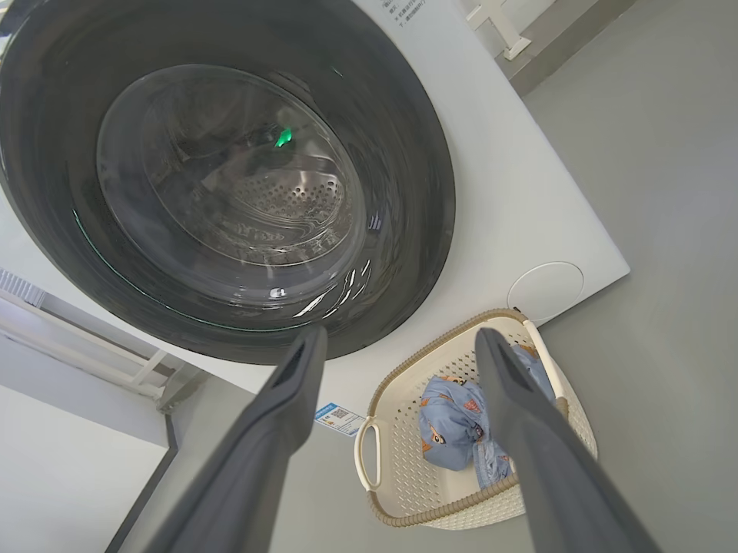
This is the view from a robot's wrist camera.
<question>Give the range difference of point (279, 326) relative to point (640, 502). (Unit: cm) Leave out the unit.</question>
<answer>14.7</answer>
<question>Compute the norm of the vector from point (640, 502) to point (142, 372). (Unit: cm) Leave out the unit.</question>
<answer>185.9</answer>
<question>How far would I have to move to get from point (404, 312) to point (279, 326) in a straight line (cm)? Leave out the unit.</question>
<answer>16.8</answer>
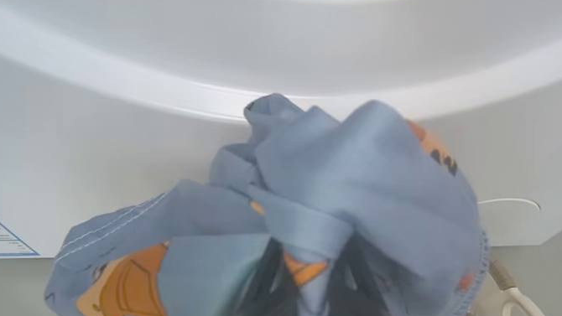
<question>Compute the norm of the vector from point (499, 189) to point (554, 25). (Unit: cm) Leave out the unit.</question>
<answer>15.1</answer>
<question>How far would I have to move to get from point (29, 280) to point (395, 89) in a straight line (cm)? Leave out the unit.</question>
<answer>36.1</answer>
